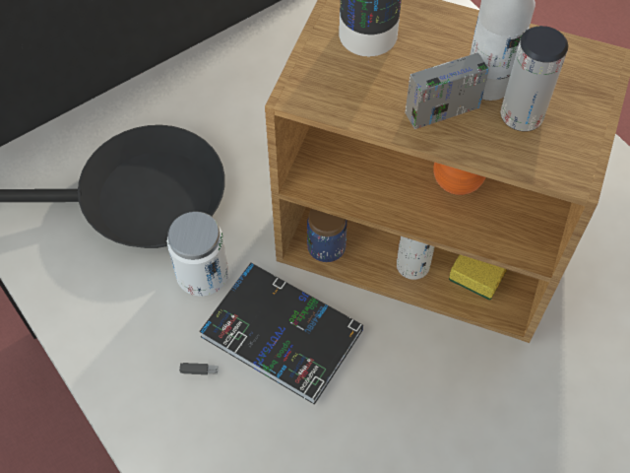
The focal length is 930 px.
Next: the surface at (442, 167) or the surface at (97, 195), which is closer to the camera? The surface at (442, 167)
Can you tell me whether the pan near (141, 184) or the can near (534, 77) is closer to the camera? The can
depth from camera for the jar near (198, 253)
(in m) About 1.35 m
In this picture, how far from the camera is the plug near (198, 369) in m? About 1.38 m
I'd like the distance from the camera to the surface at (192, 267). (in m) About 1.37 m
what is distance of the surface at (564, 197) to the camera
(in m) About 1.09 m
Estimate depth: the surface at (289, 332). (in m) About 1.40 m
